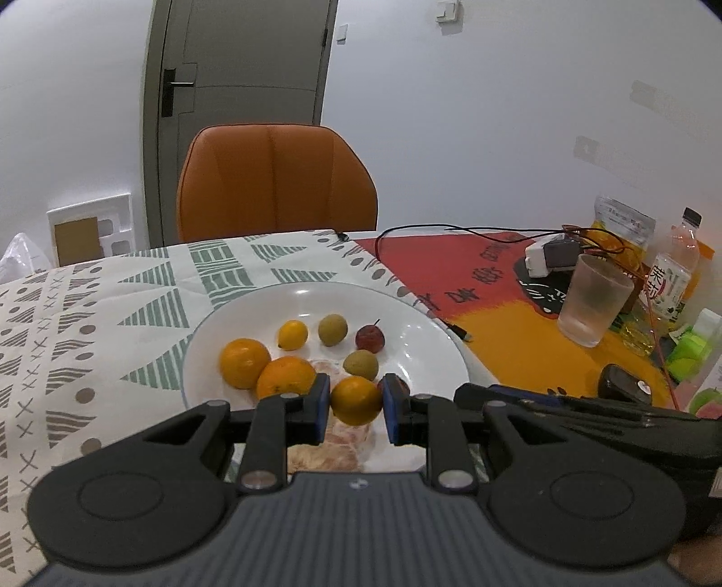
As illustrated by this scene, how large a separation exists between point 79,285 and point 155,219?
4.224 feet

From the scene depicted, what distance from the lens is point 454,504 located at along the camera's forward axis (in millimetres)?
51

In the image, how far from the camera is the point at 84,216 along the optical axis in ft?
3.687

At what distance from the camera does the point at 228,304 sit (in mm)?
263

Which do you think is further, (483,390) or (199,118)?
(199,118)

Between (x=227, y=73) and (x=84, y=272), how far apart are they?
52.75 inches

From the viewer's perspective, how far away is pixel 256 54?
120.1 centimetres

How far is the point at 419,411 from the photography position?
10.4 centimetres

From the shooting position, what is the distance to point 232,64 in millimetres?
1173

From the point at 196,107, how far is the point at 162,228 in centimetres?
60.0

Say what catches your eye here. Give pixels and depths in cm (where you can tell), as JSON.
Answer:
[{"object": "orange chair", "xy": [275, 180], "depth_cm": 71.8}, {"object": "small orange", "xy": [356, 399], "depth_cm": 12.6}, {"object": "bottle", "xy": [674, 270]}, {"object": "small yellow fruit", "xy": [292, 334], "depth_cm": 27.1}, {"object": "red fruit", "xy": [370, 339], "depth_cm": 27.9}, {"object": "frosted glass", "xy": [593, 300]}]

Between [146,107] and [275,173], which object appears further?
[146,107]

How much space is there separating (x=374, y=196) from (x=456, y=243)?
28.4cm

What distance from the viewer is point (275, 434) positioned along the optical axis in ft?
0.255

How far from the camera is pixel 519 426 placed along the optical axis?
0.274ft

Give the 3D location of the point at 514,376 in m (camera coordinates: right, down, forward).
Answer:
(0.154, 0.074, 0.300)

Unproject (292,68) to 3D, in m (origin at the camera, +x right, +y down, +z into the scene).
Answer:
(-0.317, -1.130, 1.324)

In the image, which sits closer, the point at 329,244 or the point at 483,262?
the point at 329,244
